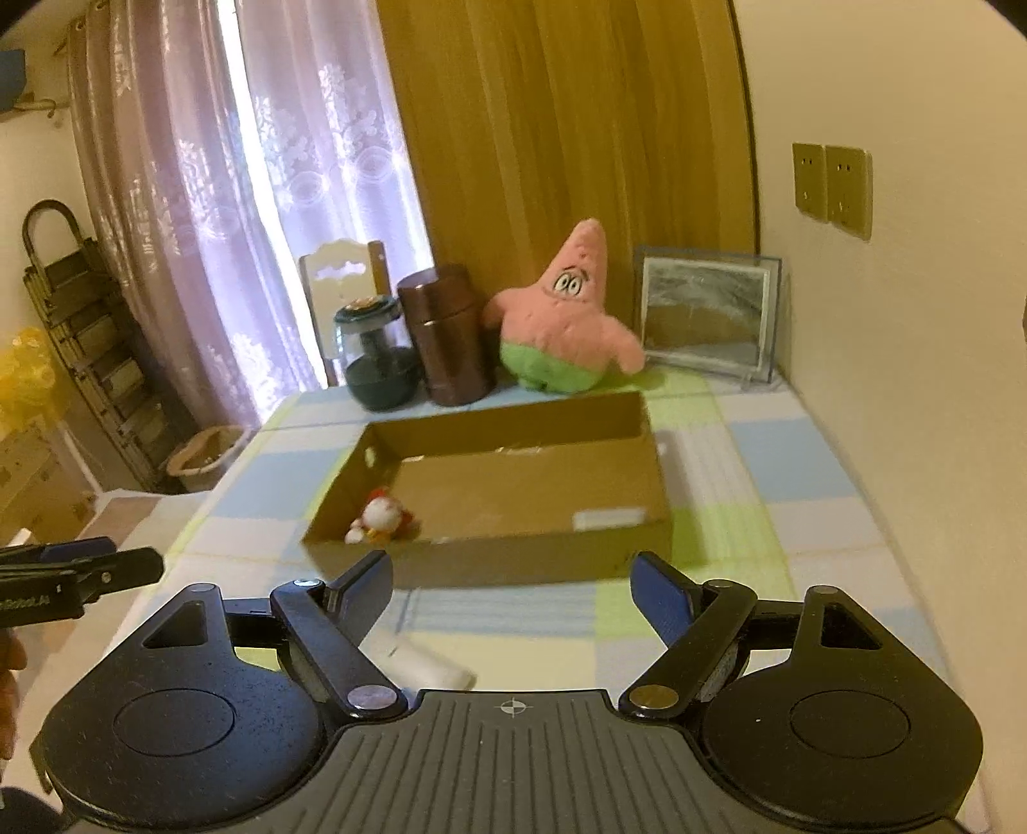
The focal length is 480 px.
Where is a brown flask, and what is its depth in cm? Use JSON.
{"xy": [440, 302], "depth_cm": 63.3}
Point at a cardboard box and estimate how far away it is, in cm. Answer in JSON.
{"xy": [515, 493], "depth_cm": 52.3}
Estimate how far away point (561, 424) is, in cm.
56.2
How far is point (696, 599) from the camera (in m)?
0.09
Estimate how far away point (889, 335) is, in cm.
33.0
